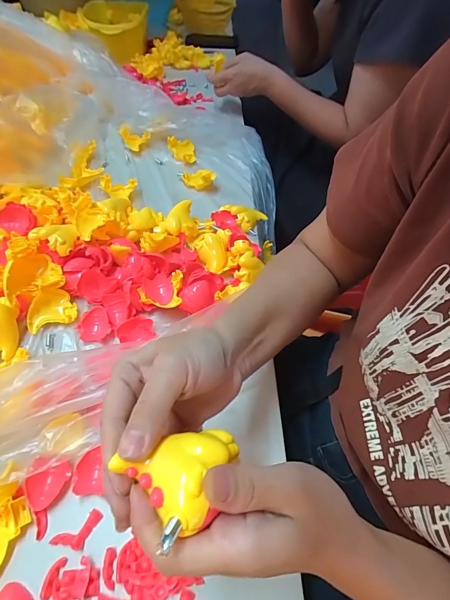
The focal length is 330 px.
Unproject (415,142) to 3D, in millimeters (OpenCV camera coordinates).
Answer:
(129, -107, 227)

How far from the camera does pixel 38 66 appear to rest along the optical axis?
0.72 meters

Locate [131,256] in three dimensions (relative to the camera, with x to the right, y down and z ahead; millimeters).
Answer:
(-126, -59, 449)

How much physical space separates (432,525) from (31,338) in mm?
436

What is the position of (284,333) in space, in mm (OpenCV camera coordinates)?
(55, 31, 307)

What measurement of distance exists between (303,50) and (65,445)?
3.367 feet

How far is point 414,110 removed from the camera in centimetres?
22.3

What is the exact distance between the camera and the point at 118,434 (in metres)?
0.20

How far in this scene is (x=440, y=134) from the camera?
210mm

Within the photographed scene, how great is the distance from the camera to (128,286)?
1.373 feet

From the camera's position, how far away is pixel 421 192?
0.23 meters

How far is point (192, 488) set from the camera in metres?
0.17

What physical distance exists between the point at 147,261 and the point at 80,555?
12.44 inches

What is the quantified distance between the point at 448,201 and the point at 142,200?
0.49 meters

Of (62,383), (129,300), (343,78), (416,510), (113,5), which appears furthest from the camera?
(113,5)

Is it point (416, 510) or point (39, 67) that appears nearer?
point (416, 510)

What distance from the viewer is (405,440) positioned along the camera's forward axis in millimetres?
273

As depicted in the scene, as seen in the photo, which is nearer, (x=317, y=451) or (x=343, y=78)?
(x=317, y=451)

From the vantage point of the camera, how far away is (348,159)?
31.9cm

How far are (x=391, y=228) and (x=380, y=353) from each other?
0.342 ft

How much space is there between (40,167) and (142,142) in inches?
7.74

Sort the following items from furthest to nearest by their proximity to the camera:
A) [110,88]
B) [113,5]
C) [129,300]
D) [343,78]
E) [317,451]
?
[113,5] → [343,78] → [110,88] → [129,300] → [317,451]
